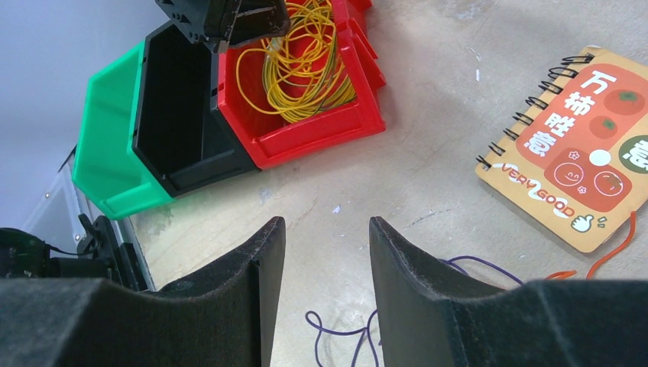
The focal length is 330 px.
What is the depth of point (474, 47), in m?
0.254
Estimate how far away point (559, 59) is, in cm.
22.2
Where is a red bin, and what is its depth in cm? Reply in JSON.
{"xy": [277, 141], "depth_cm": 27.9}
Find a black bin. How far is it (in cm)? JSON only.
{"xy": [189, 151], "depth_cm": 37.5}
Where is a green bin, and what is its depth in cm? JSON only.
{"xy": [113, 179], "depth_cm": 41.0}
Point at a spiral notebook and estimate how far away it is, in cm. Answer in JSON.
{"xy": [565, 164], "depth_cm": 19.6}
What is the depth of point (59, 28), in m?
0.461
